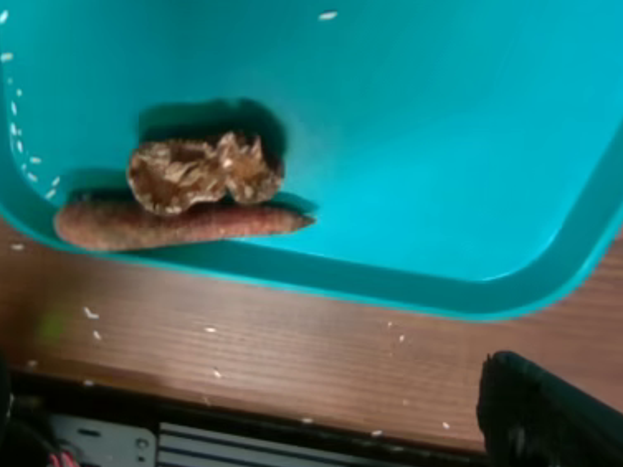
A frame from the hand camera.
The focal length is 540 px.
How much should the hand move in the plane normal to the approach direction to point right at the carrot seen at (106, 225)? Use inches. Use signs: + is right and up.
-2.7, -2.4
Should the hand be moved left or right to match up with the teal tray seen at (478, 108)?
right
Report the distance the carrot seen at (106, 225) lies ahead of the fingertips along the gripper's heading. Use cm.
15.4
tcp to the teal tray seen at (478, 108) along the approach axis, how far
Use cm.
15.1
